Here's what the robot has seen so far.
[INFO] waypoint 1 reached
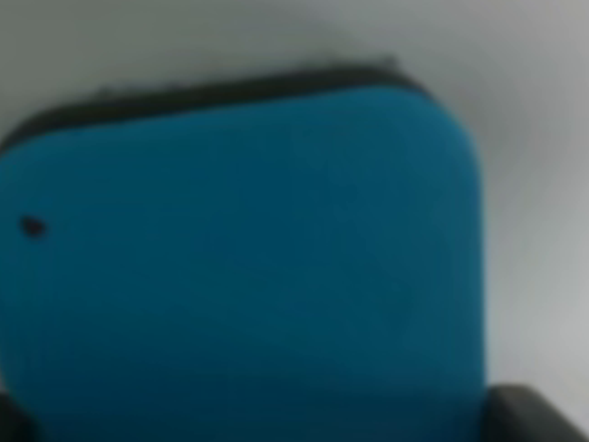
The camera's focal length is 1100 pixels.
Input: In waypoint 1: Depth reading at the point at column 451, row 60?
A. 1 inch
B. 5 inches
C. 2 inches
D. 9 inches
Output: B.
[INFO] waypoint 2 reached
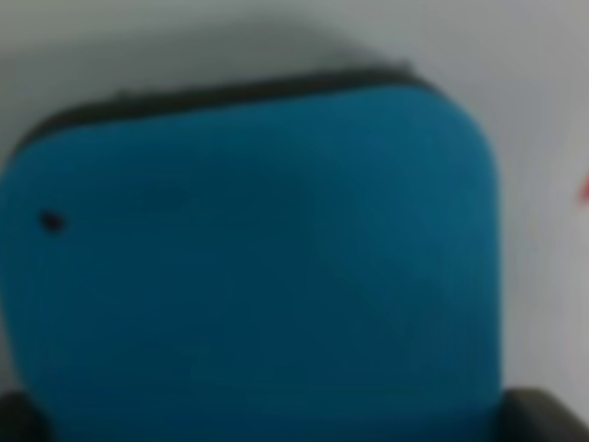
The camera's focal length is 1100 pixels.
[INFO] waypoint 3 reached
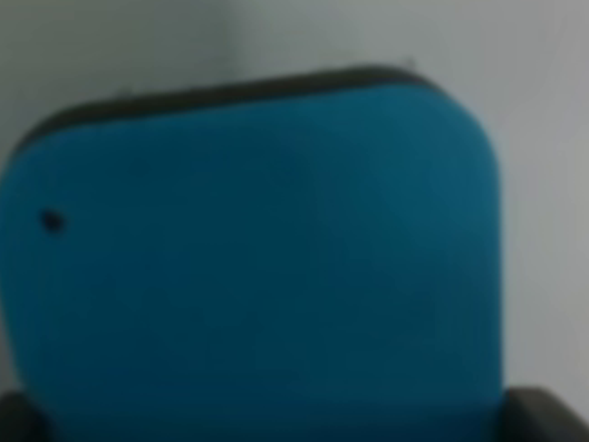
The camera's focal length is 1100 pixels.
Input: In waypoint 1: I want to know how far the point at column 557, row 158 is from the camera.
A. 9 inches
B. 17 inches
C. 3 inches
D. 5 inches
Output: D.
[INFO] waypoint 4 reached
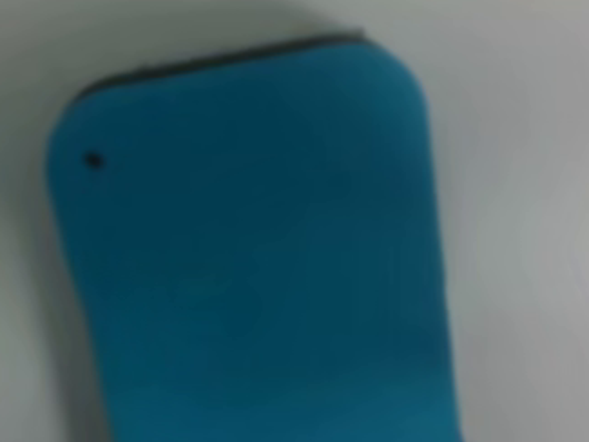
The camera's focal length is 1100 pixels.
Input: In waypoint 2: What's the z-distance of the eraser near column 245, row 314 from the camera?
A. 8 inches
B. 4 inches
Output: B.
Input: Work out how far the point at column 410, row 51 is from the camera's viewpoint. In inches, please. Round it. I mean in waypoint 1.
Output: 5 inches
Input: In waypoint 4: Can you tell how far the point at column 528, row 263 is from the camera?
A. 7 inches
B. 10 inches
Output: A.
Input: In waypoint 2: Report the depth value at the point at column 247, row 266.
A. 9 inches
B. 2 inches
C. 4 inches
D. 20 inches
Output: C.
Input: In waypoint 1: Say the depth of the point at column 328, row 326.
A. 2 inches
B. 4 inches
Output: B.
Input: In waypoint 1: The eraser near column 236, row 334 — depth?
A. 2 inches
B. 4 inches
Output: B.
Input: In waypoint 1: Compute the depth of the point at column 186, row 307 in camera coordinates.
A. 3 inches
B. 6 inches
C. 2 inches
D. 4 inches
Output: D.
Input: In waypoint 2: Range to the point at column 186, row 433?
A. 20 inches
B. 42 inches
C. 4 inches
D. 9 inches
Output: C.
